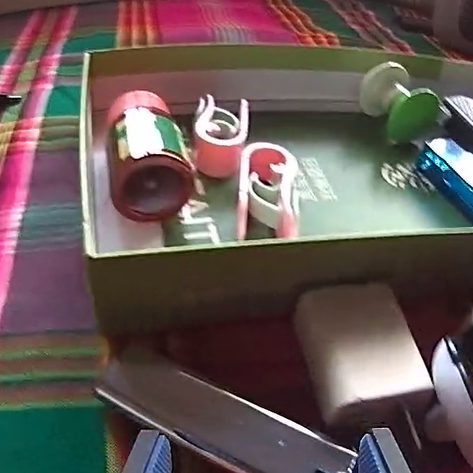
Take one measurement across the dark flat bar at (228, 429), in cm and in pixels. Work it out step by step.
Actual size ≈ 2.0 cm
Edges: (212, 463), (243, 399)
Apparent size = √((243 - 212)² + (463 - 399)²) = 71 px
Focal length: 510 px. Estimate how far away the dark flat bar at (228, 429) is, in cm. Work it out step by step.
Distance from the camera = focal length · actual size / apparent size = 510 · 2.0 / 71 = 14.4 cm
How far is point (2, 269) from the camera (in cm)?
17.0
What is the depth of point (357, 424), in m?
0.142
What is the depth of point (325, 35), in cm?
33.5
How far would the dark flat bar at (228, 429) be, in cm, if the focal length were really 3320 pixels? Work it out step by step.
Distance from the camera = focal length · actual size / apparent size = 3320 · 2.0 / 71 = 93.5 cm
